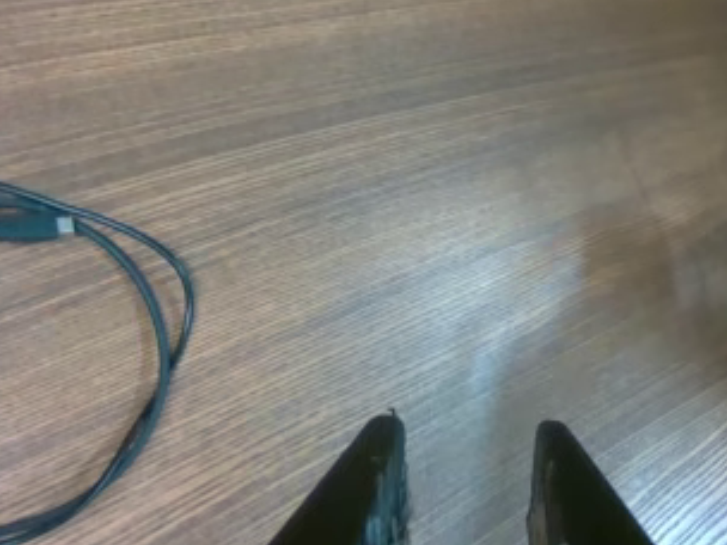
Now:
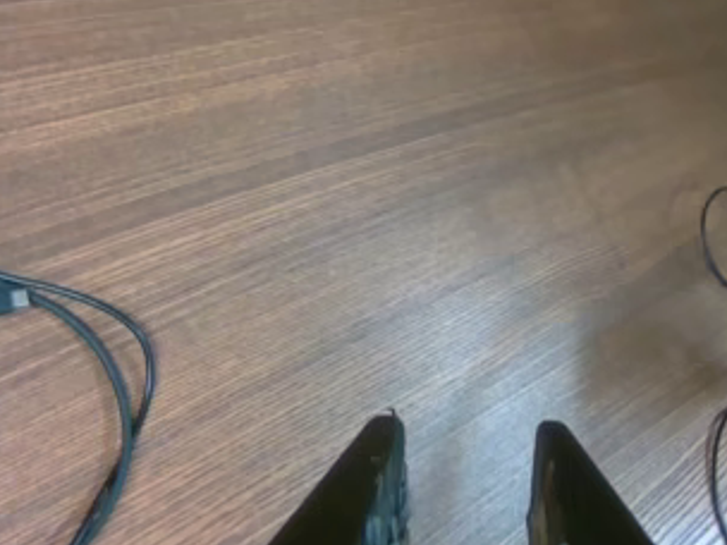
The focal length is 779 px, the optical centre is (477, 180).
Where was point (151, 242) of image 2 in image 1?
[196, 179]
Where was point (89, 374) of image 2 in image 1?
[129, 306]
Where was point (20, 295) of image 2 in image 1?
[65, 222]
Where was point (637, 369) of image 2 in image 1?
[670, 345]
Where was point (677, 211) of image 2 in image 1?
[721, 190]
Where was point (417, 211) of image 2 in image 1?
[461, 169]
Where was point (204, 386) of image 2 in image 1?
[241, 327]
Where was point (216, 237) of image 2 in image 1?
[260, 180]
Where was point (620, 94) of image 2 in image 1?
[671, 66]
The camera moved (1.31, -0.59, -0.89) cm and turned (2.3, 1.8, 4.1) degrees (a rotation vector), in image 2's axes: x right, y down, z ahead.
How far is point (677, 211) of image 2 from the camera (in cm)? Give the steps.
Same point in image 1: (721, 190)
Lens distortion: small
With the camera's turn undone = (721, 190) rotated by (-2.3, -1.8, -4.1) degrees = (696, 205)
Shift in x = 696 - 677 = 19 px
Pixels from centre = 696 - 477 = 219 px
Depth = (focal length · move right - pixels from centre · move ahead) / shift = (779 · 1.31 - 219 · (-0.89)) / 19 = (1020.49 - (-194.91)) / 19 = 1215.4 / 19 = 64.0 cm
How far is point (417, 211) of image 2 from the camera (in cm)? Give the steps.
Same point in image 1: (461, 169)
Lens distortion: small
With the camera's turn undone = (461, 169) rotated by (-2.3, -1.8, -4.1) degrees = (437, 202)
Shift in x = 437 - 417 = 20 px
Pixels from centre = 437 - 477 = -40 px
Depth = (focal length · move right - pixels from centre · move ahead) / shift = (779 · 1.31 - (-40) · (-0.89)) / 20 = (1020.49 - 35.6) / 20 = 984.89 / 20 = 49.2 cm
